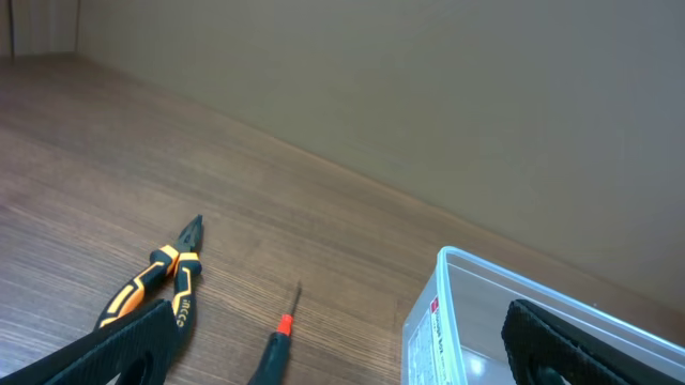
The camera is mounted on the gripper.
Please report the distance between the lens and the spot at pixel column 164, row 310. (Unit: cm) 9.0
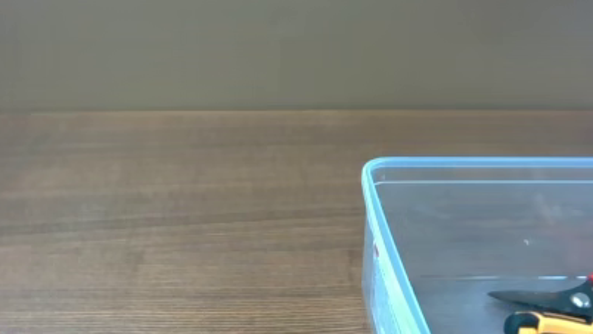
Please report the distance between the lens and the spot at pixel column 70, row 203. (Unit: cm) 42.9
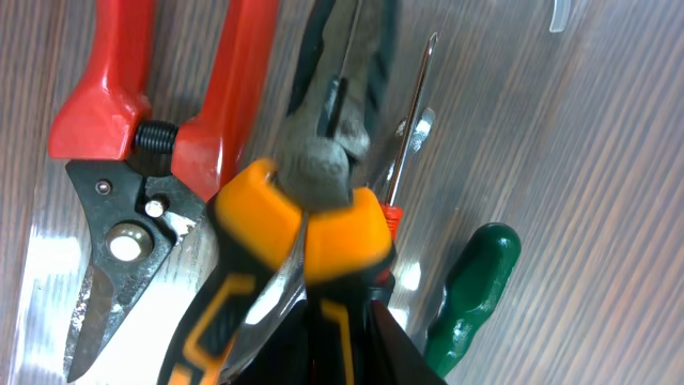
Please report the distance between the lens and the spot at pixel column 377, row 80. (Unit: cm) 8.1
